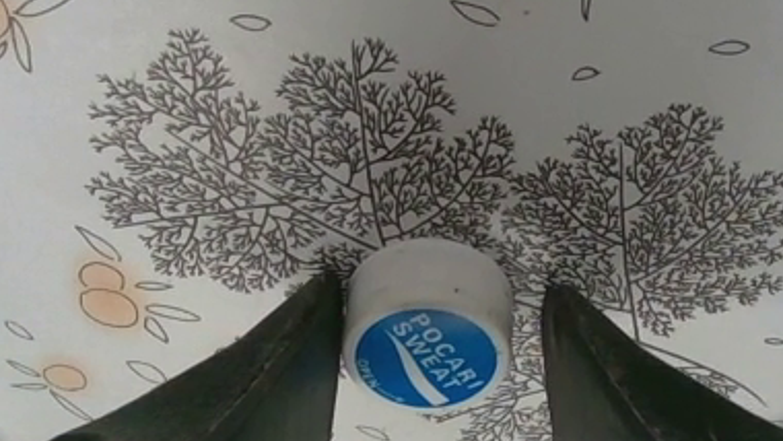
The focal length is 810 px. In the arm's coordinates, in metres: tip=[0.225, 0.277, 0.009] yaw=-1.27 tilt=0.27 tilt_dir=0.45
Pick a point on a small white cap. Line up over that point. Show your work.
Small white cap: pixel (427, 330)
Spot straight below the gripper: (439, 296)
Offset right in the image ≈ 0.000 m
Offset up in the image ≈ 0.005 m (measured in the arm's xy plane; from this camera angle, the point appears below the landing spot)
Image right, in the arm's axes = (cos(yaw), sin(yaw)) = (cos(-1.27), sin(-1.27)) = (0.296, -0.955)
Image up, in the arm's axes = (-sin(yaw), cos(yaw)) = (0.955, 0.296)
Move = offset right * image right + offset up * image up = 0.000 * (0.296, -0.955) + 0.005 * (0.955, 0.296) = (0.005, 0.001) m
Target = tip + move = (0.225, 0.277) + (0.005, 0.001) = (0.230, 0.278) m
Distance to move = sqrt(0.005^2 + 0.001^2) = 0.005 m
Lined up before moving (within 0.02 m)? 0.005 < 0.02, so yes
